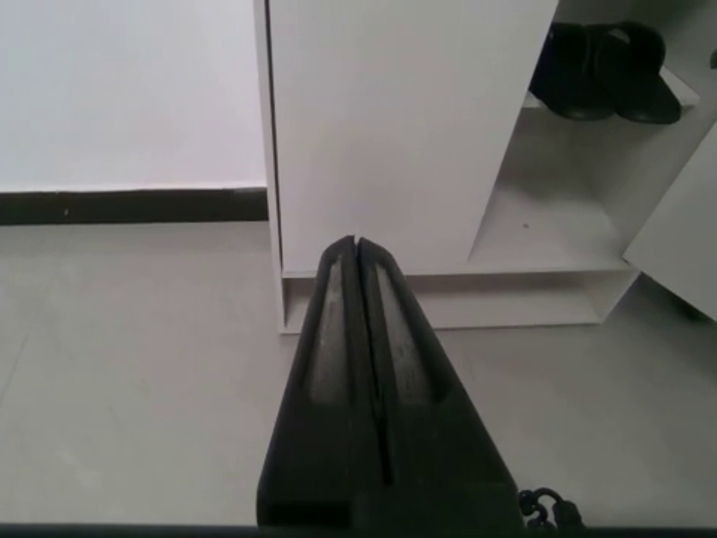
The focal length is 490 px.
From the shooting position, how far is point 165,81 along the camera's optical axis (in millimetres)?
730

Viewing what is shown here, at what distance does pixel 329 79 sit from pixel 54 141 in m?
0.568

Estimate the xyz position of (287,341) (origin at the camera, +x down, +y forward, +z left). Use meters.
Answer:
(0.115, 0.760, 0.114)

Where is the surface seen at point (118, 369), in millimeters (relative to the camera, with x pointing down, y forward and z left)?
(152, 697, 362)

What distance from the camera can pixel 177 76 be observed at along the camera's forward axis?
28.62 inches

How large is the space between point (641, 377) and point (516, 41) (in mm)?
578

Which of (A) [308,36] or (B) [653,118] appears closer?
(A) [308,36]

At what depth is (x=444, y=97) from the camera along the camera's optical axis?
0.503 metres

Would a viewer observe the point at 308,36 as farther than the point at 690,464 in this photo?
No

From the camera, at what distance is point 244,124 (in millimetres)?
797

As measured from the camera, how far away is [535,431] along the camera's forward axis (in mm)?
711

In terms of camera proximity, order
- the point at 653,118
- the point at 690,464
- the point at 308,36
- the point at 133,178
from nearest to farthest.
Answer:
1. the point at 308,36
2. the point at 653,118
3. the point at 690,464
4. the point at 133,178

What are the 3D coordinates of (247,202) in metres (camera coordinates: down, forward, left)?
(-0.123, 0.889, 0.209)

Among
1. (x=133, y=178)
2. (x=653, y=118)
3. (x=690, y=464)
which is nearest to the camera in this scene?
(x=653, y=118)

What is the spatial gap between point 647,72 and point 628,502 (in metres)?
0.545

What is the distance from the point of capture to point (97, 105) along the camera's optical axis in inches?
29.15

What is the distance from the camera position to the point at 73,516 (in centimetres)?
53.9

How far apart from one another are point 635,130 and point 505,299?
30.9 centimetres

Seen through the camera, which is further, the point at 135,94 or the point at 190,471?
the point at 135,94

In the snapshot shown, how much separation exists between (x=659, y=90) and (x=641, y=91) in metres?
0.023

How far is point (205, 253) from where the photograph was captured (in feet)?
2.818

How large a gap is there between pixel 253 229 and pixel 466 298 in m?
0.406

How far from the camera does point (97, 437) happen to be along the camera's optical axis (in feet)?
2.064
